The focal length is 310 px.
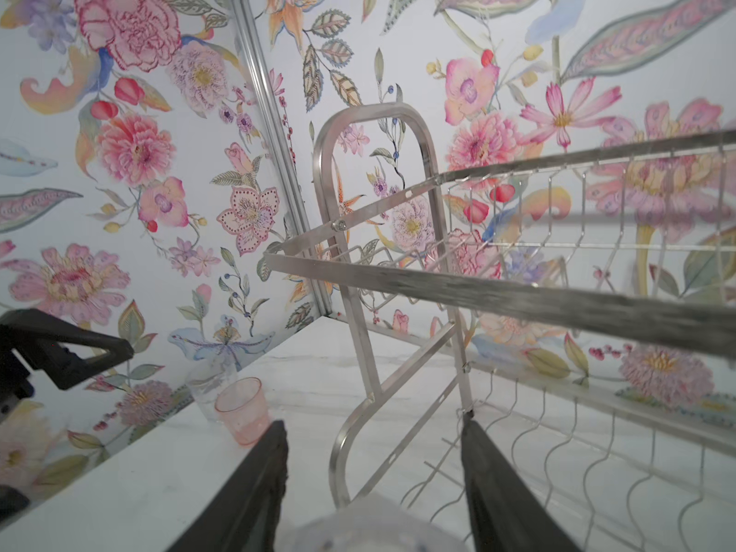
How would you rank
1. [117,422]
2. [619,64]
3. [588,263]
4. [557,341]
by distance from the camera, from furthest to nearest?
[117,422], [557,341], [588,263], [619,64]

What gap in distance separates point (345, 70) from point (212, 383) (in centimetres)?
60.6

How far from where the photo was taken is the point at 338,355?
68.6 centimetres

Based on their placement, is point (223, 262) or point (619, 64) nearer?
point (619, 64)

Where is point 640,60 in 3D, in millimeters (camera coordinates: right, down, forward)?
(298, -221, 324)

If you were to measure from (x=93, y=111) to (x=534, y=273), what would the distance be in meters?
0.807

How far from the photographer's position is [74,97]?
20.68 inches

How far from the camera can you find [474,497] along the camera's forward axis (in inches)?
3.42

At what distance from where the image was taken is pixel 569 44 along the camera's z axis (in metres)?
0.357

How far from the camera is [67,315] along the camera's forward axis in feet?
1.825

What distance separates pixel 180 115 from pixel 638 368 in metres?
0.912

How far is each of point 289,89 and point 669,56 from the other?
0.666 m

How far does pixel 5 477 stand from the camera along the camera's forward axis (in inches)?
20.81

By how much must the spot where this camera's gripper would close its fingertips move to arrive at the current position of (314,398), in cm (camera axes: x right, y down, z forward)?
(-9.9, 16.5, 48.8)

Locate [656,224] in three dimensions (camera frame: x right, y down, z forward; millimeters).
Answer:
(354, -60, 372)

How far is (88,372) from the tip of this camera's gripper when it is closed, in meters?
0.273

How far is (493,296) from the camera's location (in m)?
0.100

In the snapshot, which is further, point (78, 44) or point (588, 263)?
point (78, 44)

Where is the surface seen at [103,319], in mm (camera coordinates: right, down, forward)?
(-498, 76, 593)

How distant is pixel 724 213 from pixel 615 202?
0.096 m

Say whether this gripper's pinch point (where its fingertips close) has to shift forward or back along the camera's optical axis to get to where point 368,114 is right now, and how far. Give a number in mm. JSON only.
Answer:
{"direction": "forward", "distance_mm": 187}

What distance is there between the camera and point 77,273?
55.9 centimetres

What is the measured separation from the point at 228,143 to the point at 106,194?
0.256m

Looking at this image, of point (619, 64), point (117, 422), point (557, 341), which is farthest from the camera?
point (117, 422)

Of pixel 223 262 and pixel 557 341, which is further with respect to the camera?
pixel 223 262

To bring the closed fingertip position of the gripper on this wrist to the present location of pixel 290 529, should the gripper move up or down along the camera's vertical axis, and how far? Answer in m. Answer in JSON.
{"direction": "down", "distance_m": 0.238}

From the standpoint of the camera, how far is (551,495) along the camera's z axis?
0.350m
